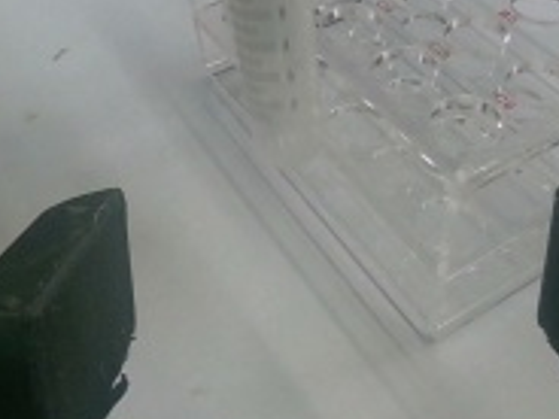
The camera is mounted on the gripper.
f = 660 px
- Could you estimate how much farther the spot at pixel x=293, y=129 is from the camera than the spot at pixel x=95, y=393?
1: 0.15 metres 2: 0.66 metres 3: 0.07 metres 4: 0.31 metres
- 1
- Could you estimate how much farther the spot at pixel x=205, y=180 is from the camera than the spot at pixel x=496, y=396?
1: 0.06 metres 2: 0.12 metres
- 1
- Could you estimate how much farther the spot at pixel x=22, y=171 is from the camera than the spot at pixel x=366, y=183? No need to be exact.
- 0.06 metres
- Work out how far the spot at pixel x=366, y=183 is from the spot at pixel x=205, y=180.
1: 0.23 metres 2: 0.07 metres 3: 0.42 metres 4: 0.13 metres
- 2
